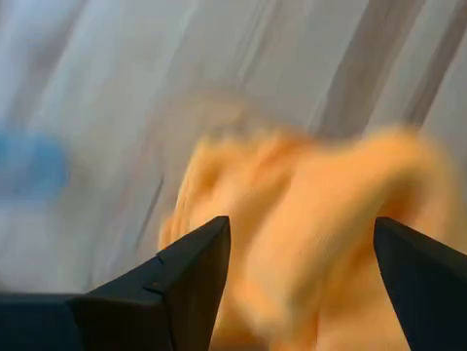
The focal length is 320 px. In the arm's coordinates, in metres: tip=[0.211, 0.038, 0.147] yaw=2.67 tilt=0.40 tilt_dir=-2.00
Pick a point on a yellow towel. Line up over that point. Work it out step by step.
Yellow towel: at (302, 191)
Going straight down, the gripper lands at: (294, 209)
Gap right in the picture ≈ 0.003 m
Gap up in the picture ≈ 0.015 m
Picture right, in the arm's axes = (cos(yaw), sin(yaw)) = (cos(2.67), sin(2.67)) = (-0.891, 0.454)
Picture up, in the arm's axes = (-sin(yaw), cos(yaw)) = (-0.454, -0.891)
Move = gap right * picture right + gap up * picture up = 0.003 * (-0.891, 0.454) + 0.015 * (-0.454, -0.891) = (-0.009, -0.012) m
Goal = tip + move = (0.211, 0.038) + (-0.009, -0.012) = (0.202, 0.026) m
Distance to move = sqrt((-0.009)^2 + (-0.012)^2) = 0.015 m
Lined up already (within 0.02 m)? 0.015 < 0.02, so yes
